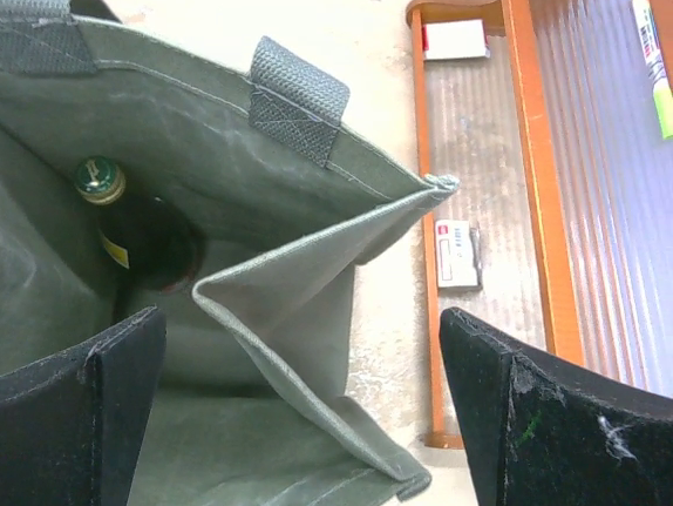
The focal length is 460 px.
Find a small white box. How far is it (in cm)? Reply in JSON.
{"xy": [456, 253], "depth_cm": 45.2}
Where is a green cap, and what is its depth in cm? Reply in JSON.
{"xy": [99, 175], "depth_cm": 27.8}
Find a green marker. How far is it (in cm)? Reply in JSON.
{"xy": [655, 68], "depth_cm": 35.7}
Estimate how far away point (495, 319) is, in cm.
45.4
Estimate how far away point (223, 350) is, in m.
0.43
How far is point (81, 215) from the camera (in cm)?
32.0
